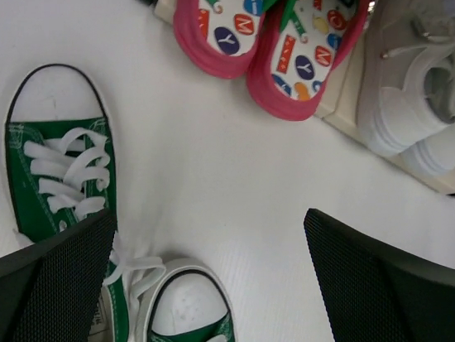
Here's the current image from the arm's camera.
Query: Ranking the objects by how close they appear to the image's bottom edge, closest first, does the green white-laced sneaker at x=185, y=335 rank above the white shoe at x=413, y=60?
Result: yes
Query: Suppose the image is a map with north at the top. Is the white shoe north of the green white-laced sneaker?
Result: yes
Query: A stop to keep the white shoe from being dragged toward the gripper should go on which side of the white shoe, right or left, in the camera's view?
Result: left
Query: From the camera's view, does putting your hand on the left side of the white shoe and pushing move the white shoe toward the green white-laced sneaker?
Result: no
